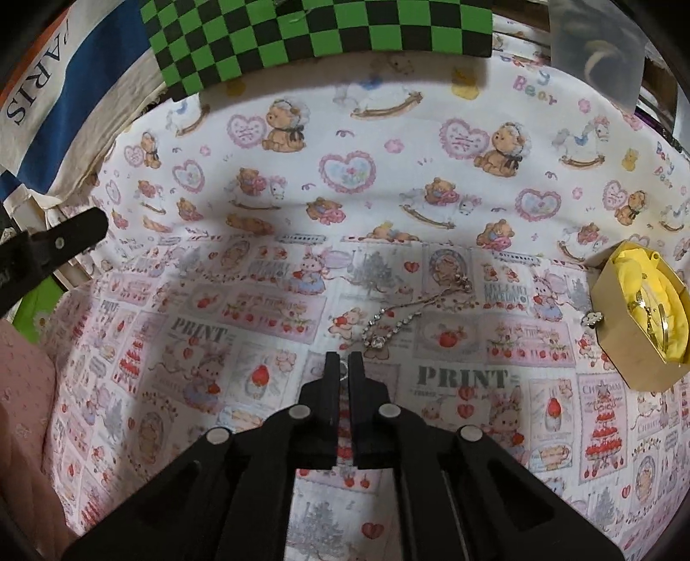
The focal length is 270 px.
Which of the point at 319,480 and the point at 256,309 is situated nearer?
the point at 319,480

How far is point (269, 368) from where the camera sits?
149mm

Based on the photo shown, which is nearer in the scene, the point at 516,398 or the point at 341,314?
the point at 516,398

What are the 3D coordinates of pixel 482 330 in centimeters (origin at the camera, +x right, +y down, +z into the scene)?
(8.6, 2.5, 14.6)

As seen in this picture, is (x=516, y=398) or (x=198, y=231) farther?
(x=198, y=231)

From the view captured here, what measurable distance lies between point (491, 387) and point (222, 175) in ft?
0.76

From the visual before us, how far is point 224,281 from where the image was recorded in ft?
0.65

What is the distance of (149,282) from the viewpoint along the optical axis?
0.22m

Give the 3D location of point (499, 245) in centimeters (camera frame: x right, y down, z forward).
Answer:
(12.3, -3.6, 18.0)

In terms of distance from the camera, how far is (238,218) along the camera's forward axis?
214 millimetres

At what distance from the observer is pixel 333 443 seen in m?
0.07

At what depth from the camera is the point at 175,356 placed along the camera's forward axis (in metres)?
0.16

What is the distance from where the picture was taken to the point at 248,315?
17.3 centimetres

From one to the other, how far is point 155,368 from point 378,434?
0.17 m

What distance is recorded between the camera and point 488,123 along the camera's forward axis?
10.8cm

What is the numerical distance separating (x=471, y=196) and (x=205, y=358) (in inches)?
8.11

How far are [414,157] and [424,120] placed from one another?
0.03m
